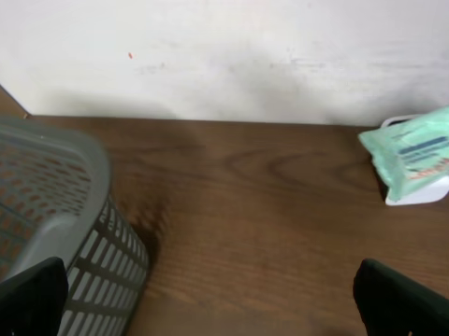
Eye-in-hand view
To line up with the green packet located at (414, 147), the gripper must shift right.
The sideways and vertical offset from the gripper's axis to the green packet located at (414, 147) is 22.2 cm right and 5.0 cm down.
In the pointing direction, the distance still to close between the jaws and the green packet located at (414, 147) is 22.9 cm.
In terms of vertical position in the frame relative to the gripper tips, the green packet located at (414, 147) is further up.
